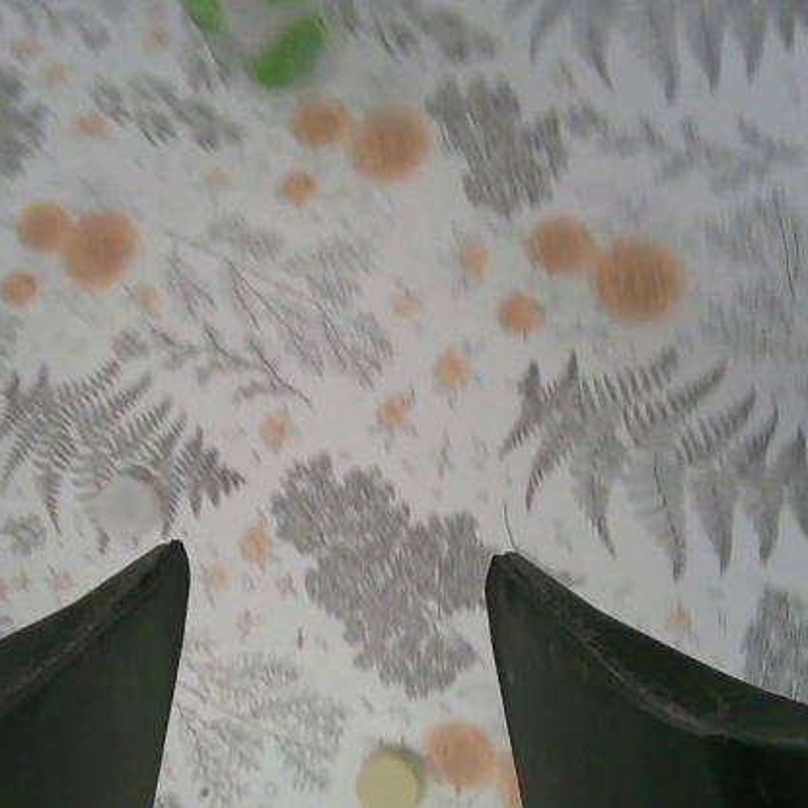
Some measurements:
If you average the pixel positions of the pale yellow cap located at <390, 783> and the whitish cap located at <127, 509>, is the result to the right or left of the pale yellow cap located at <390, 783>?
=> Left
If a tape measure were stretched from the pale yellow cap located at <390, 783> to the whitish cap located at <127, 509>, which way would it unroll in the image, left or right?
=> Left
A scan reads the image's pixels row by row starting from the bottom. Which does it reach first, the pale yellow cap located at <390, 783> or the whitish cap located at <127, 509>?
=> The pale yellow cap
